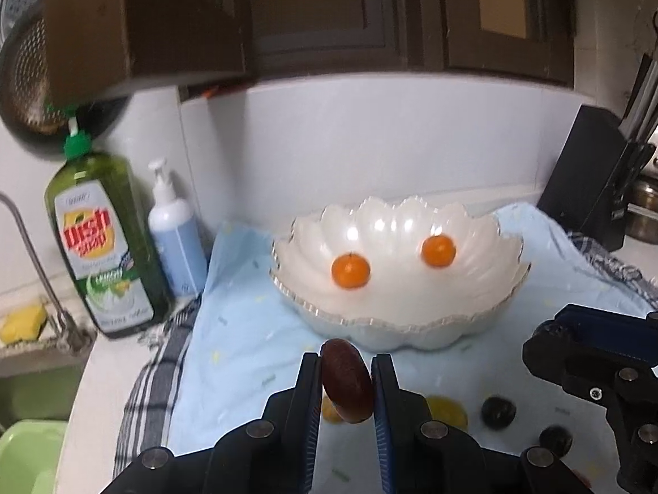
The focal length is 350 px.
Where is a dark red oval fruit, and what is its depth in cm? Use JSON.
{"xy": [346, 389], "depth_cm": 11.1}
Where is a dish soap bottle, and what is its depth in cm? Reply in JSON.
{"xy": [104, 242], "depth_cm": 30.9}
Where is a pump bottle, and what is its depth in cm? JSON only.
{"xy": [178, 242], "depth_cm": 37.8}
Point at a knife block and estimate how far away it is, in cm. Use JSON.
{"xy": [600, 185], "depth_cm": 42.2}
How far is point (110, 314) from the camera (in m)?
0.346
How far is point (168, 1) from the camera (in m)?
0.144
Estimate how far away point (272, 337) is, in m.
0.357
